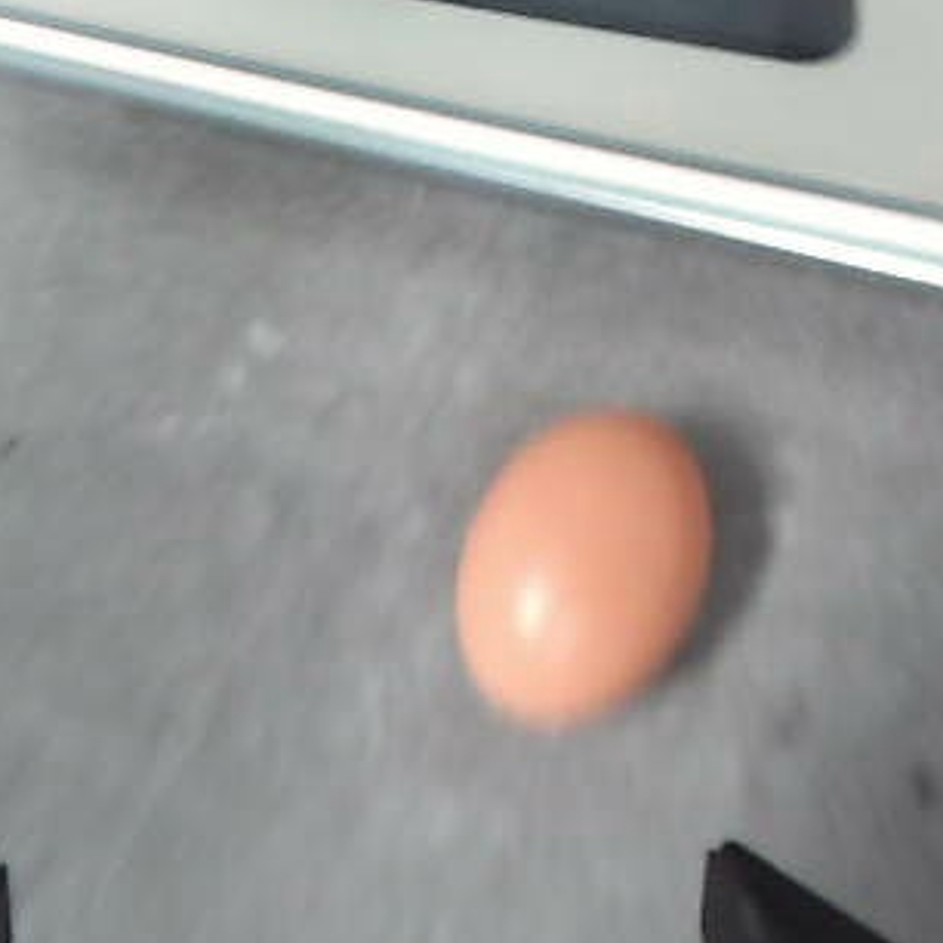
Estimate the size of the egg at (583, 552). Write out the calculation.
Actual span ≈ 5.6 cm
Endpoints: (583, 414), (583, 719)
Span in pixels = 719 - 414 = 305 px
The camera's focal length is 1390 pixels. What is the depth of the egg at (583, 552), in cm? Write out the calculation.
Distance from the camera = focal length × actual span / span in pixels = 1390 × 5.6 / 305 = 25.5 cm
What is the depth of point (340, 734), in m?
0.284
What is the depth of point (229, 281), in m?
0.334
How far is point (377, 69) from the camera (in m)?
0.287
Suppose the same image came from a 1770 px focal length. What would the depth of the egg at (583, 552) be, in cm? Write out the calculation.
Distance from the camera = focal length × actual span / span in pixels = 1770 × 5.6 / 305 = 32.5 cm
